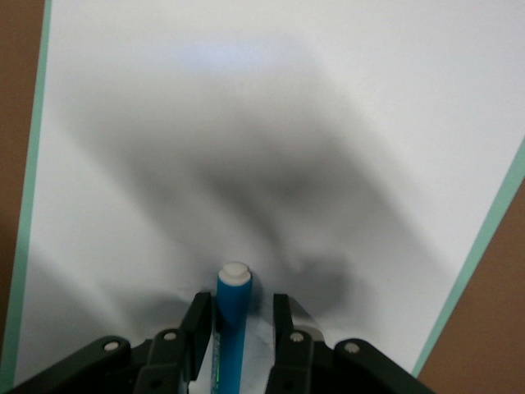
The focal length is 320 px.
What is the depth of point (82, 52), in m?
0.139
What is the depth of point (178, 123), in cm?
14.4
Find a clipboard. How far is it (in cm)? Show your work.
Position in the image: (247, 123)
Edges: (33, 196), (507, 196)
Apparent span = 507 - 33 = 474 px
True span: about 22.7 cm
Depth = focal length * true span / apparent span = 320 * 22.7 / 474 = 15.3 cm
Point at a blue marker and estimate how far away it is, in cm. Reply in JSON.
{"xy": [231, 315], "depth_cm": 15.3}
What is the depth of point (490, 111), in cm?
13.6
